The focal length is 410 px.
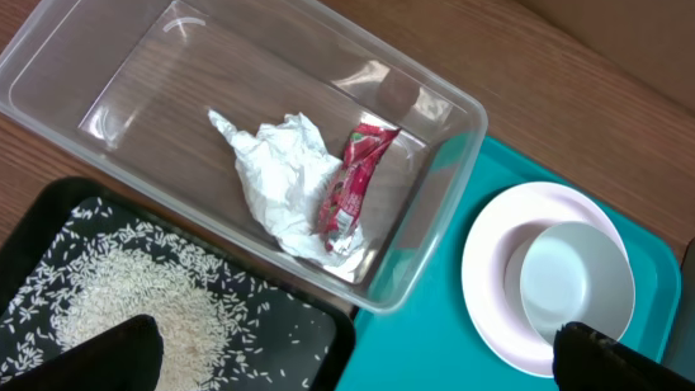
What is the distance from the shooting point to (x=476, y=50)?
44.8 cm

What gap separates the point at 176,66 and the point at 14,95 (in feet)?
0.446

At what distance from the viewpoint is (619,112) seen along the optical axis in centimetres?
47.0

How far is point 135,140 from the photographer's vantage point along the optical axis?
0.371 m

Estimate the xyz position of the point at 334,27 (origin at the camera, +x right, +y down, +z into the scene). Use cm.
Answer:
(-1.0, -13.2, 32.3)

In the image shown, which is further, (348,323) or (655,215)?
(655,215)

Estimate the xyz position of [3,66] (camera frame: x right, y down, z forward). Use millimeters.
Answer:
(-222, -83, 270)

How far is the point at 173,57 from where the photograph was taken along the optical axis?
0.387 metres

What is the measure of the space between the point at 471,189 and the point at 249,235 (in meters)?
0.223

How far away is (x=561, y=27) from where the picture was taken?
0.470 m

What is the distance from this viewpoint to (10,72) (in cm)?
27.6

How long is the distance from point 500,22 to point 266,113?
28.5 centimetres

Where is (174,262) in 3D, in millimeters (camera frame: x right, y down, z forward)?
(-149, 57, 359)

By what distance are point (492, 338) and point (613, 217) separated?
19.0 cm

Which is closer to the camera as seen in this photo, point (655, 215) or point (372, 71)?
point (372, 71)

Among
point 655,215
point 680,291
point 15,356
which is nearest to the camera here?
point 15,356

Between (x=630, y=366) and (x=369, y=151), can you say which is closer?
(x=630, y=366)

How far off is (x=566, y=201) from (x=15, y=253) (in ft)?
1.626

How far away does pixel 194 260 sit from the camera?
362 millimetres

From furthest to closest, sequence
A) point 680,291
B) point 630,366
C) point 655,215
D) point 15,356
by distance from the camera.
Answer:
1. point 655,215
2. point 680,291
3. point 15,356
4. point 630,366

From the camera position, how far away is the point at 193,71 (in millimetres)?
389

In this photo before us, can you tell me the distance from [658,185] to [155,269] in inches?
21.39

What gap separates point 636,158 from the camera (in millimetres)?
464
